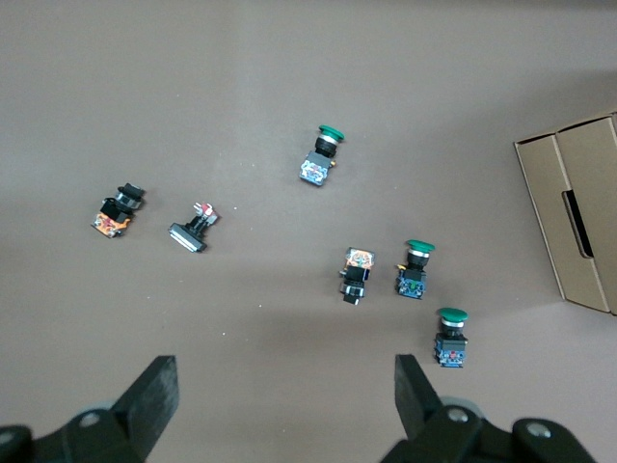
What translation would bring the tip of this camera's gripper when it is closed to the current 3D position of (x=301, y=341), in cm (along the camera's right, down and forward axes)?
(-0.3, 9.8, 37.8)

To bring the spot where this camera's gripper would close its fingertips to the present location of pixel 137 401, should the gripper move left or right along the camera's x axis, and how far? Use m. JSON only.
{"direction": "left", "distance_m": 0.044}

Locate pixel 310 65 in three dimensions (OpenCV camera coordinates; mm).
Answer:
(0, -234, 519)

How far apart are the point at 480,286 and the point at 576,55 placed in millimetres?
349

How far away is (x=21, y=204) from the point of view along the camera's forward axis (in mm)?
534

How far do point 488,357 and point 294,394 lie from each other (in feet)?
0.947

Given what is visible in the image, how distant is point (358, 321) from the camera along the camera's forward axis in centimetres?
53.9

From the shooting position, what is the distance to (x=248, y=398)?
0.548 m

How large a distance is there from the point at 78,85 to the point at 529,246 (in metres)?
0.682

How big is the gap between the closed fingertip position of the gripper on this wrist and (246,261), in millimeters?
381

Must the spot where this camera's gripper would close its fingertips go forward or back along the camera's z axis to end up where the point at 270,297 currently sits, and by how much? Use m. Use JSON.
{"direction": "forward", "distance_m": 0.375}

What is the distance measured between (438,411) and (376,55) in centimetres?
50.8

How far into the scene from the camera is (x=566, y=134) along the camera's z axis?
0.424 metres

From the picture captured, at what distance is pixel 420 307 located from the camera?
1.763ft

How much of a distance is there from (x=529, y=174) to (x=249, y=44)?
42.8 cm

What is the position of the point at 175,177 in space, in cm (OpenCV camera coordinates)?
(-19.2, -8.0, 52.9)

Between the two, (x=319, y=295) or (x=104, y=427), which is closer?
(x=104, y=427)

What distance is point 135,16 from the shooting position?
1.696 ft

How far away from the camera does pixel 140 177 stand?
53.0 centimetres

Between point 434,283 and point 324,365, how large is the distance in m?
0.199

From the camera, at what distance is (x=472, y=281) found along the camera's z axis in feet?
1.753

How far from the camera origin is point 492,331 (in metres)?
0.538

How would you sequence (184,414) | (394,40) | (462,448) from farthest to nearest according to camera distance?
1. (184,414)
2. (394,40)
3. (462,448)

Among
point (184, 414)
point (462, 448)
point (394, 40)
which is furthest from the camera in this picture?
point (184, 414)

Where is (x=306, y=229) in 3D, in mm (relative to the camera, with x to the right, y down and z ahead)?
(-7, -6, 532)

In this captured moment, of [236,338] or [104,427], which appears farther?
[236,338]

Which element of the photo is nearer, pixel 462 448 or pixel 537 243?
pixel 462 448
